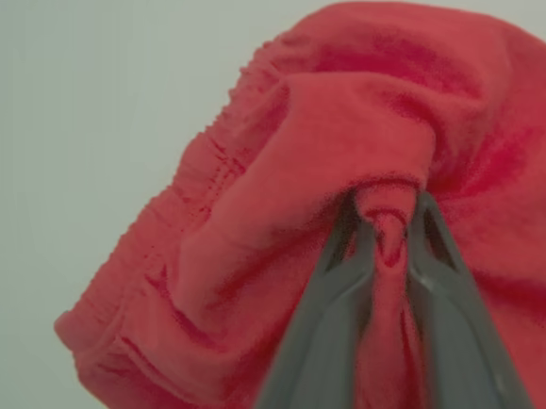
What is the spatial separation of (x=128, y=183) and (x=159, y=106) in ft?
0.201

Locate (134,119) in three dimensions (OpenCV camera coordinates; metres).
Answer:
(-0.096, -0.061, 0.346)

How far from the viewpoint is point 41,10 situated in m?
0.324

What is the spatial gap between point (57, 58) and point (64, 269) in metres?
0.156

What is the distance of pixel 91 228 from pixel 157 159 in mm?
71

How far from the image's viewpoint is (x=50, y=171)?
1.183 ft

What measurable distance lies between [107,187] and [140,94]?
73 mm

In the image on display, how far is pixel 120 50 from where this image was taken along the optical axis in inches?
13.02

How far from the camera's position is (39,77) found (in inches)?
13.34

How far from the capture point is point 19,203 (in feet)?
1.208

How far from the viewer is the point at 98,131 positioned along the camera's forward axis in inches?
13.77

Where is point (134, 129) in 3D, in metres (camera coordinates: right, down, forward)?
(-0.096, -0.054, 0.349)

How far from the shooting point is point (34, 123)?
1.146 ft

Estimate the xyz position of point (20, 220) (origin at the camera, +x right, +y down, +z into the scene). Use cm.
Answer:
(-17.9, 1.0, 37.2)

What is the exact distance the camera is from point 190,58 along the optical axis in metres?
0.332

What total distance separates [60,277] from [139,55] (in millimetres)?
178

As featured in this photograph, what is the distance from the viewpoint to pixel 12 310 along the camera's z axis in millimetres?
396

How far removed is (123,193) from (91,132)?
4.9 centimetres
